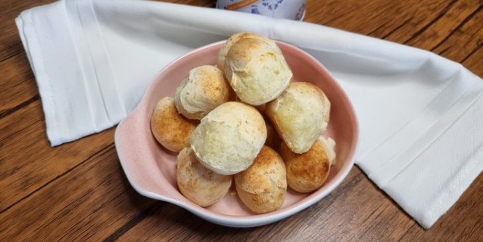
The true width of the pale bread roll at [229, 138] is 5.2 cm.
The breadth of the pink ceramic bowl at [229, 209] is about 13.9 cm.
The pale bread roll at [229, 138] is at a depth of 39.8 cm.
